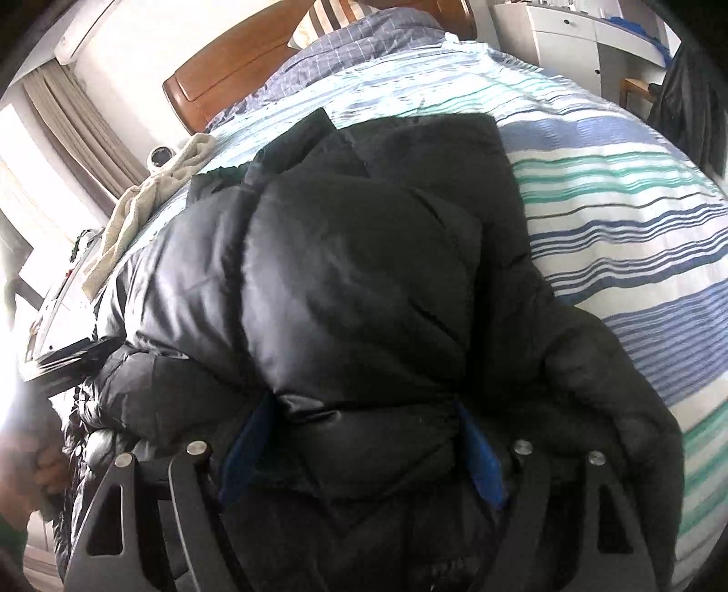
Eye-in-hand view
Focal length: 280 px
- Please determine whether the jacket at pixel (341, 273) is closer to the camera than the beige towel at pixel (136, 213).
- Yes
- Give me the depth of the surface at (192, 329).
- The camera is 11.0 cm from the surface at (192, 329).
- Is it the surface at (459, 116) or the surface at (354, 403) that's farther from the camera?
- The surface at (459, 116) is further away.
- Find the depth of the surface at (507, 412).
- I'd say 9.4 cm.
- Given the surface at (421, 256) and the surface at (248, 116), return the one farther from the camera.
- The surface at (248, 116) is further away.
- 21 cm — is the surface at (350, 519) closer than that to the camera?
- Yes
